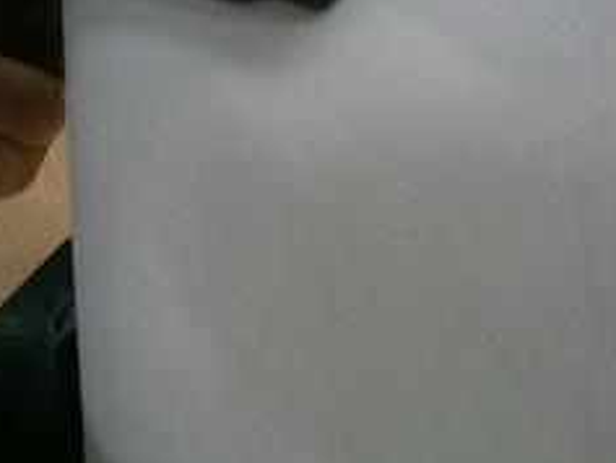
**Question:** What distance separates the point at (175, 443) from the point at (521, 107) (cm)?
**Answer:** Roughly 4.4 centimeters.

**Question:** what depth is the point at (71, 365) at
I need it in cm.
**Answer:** Roughly 6.5 centimeters.

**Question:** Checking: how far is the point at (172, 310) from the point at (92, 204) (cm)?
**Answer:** Roughly 1.5 centimeters.

